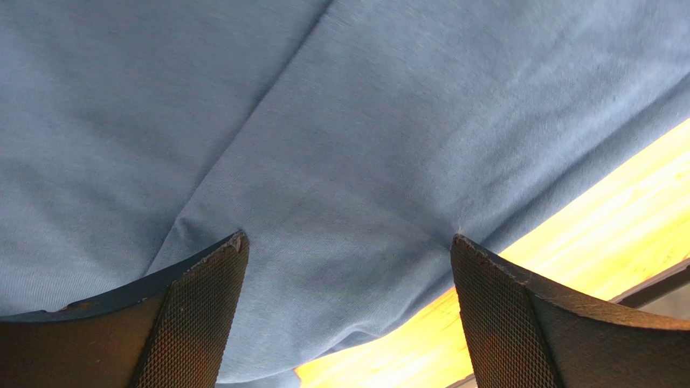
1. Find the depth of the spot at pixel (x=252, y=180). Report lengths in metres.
Looking through the camera, the spot at pixel (x=252, y=180) is about 0.129 metres away.
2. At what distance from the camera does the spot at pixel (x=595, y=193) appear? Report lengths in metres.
The spot at pixel (x=595, y=193) appears at a camera distance of 0.158 metres.
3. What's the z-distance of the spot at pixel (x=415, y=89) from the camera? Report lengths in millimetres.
The camera sees the spot at pixel (x=415, y=89) at a depth of 113 millimetres.
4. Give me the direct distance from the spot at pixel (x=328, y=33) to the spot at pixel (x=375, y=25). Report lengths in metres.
distance from the spot at pixel (x=328, y=33) to the spot at pixel (x=375, y=25) is roughly 0.014 metres
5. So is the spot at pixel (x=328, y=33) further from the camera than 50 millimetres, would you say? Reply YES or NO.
YES
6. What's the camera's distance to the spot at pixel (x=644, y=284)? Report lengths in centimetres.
The spot at pixel (x=644, y=284) lies at roughly 22.1 centimetres from the camera.
